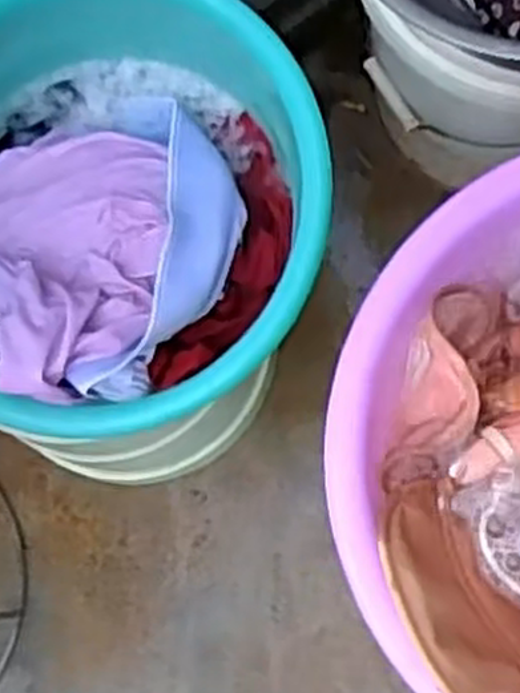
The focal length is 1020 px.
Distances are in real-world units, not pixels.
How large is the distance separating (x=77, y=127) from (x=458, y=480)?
46.0cm

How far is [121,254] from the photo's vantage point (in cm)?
74.9

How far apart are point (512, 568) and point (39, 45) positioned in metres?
0.547

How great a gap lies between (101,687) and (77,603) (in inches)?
3.52

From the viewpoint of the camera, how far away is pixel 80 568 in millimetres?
1057

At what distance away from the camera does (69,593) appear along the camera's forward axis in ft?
3.456

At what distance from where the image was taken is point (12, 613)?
1.044 meters

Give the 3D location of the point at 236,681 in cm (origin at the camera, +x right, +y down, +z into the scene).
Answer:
(-2.5, 34.7, 103.1)

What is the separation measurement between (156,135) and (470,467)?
1.404ft

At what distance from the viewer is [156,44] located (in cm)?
82.1

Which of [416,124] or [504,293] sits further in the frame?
[416,124]

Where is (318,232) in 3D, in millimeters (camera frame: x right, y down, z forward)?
(45, -85, 775)

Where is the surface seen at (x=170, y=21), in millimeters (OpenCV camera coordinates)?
(-66, -243, 789)

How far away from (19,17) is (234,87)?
0.167m

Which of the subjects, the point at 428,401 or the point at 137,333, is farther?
the point at 137,333

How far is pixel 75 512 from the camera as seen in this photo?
1061mm

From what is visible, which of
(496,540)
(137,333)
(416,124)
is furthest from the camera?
(416,124)

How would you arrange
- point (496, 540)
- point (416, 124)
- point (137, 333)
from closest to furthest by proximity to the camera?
point (496, 540) → point (137, 333) → point (416, 124)

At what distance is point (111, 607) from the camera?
3.446 ft

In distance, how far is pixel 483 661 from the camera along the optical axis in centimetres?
48.3

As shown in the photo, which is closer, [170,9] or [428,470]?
[428,470]

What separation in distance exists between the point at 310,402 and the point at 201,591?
0.750ft

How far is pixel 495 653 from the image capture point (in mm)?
490
